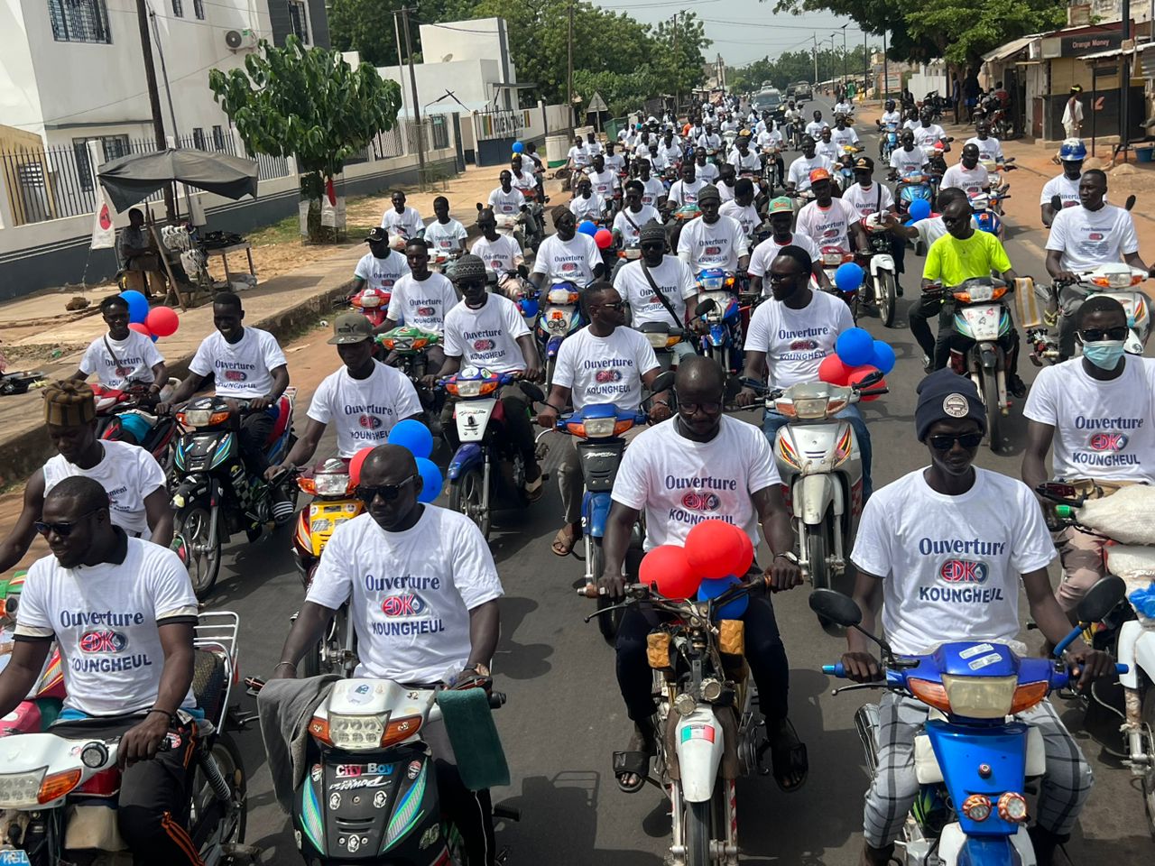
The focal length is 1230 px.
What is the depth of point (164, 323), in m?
10.125
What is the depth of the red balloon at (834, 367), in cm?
768.4
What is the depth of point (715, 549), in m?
4.516
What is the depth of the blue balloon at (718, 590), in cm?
459.0
